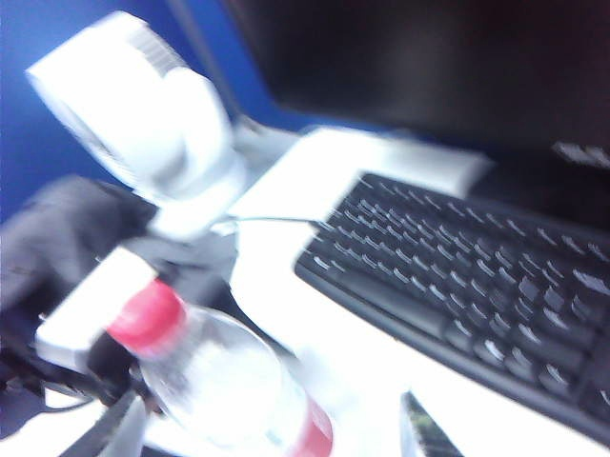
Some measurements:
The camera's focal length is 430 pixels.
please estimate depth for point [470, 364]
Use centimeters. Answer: 34 cm.
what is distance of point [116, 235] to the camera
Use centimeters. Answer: 61 cm.
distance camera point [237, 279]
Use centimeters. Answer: 51 cm.
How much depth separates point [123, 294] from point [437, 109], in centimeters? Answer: 7 cm.
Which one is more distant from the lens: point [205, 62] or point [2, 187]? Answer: Point [205, 62].
